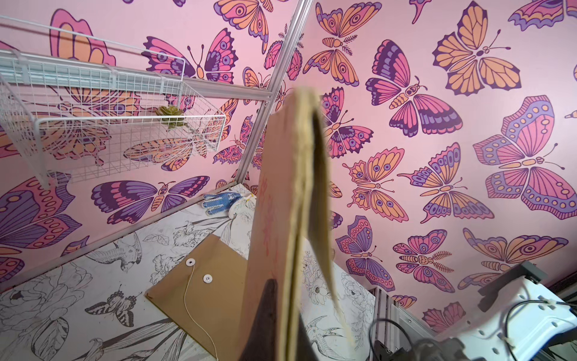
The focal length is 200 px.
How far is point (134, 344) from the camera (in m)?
0.400
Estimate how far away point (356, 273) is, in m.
0.834
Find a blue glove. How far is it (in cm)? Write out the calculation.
Pixel: (219, 202)
Opposite edges: (202, 205), (235, 202)
Span in the image = √((235 − 202)² + (205 − 202)²) = 33 px
True span ≈ 12.8 cm
Depth = focal length × true span / span in the image = 200 × 12.8 / 33 = 77.6 cm
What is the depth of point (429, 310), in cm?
72.8
